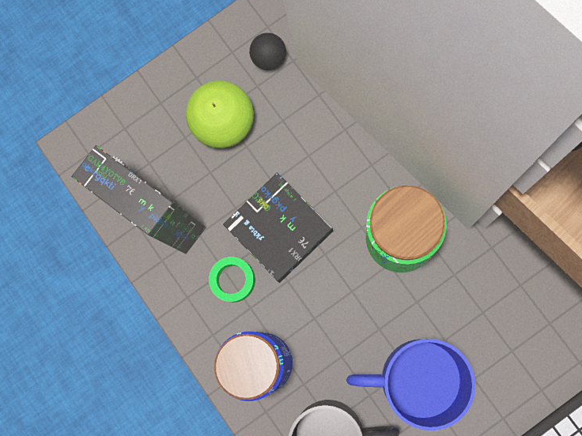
camera depth of point <292, 23> ... 82.4 centimeters
dist the mug at <425, 383> to the box at <278, 227> ... 22.5 centimeters
the ball at <267, 51>–point <205, 228> distance ... 20.5 centimeters
point <244, 390> → point <292, 23> length ... 35.1 centimeters
measured distance point <368, 134> to point <510, 50> ... 48.7 centimeters
distance point <73, 352> to point <169, 252> ... 82.5 centimeters
